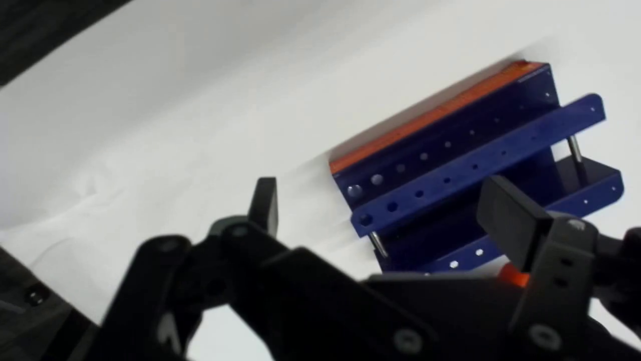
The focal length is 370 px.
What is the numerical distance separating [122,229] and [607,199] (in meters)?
0.43

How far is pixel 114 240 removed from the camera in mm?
365

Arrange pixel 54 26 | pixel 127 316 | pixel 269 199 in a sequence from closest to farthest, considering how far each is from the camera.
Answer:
pixel 127 316
pixel 269 199
pixel 54 26

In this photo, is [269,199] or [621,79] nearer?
[269,199]

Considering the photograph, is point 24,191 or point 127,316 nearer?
point 127,316

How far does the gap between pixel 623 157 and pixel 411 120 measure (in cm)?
22.6

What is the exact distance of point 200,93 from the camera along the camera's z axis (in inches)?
12.58

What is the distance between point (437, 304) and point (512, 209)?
0.222ft

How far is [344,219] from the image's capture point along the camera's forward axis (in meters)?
0.37

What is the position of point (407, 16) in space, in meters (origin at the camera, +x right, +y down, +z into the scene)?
(0.073, -0.143, 0.316)

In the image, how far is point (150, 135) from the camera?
12.86 inches

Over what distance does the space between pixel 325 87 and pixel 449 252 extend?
183 mm

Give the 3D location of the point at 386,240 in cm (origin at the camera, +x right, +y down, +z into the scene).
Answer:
(6.4, 5.8, 36.8)

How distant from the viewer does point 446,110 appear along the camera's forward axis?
328 millimetres

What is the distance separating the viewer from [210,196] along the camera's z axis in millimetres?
356

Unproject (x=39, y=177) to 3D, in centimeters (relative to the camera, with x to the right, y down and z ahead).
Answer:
(-25.1, -0.4, 32.7)

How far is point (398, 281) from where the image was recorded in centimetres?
9.1

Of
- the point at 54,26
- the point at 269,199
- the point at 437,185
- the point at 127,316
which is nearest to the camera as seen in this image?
the point at 127,316

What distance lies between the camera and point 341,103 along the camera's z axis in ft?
1.10

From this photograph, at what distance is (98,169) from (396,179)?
10.87 inches

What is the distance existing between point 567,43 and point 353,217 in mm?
255

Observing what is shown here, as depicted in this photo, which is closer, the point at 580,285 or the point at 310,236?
the point at 580,285

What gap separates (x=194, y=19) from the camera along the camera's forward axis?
0.30 metres
